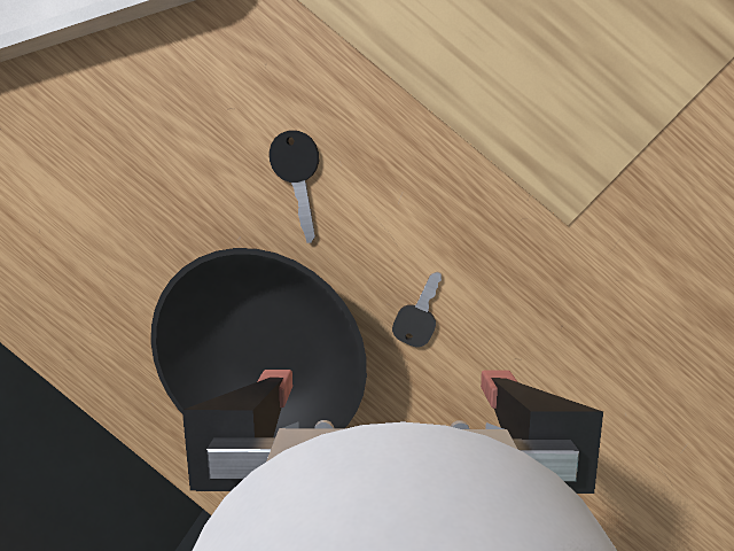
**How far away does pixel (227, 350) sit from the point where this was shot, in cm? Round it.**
About 25 centimeters

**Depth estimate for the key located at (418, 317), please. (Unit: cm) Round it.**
About 23 centimeters

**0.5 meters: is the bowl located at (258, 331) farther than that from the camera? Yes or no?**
No

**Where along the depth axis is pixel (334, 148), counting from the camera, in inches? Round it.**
About 8 inches

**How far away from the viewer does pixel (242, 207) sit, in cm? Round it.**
About 23 centimeters

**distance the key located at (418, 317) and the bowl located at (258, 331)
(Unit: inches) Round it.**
About 3 inches

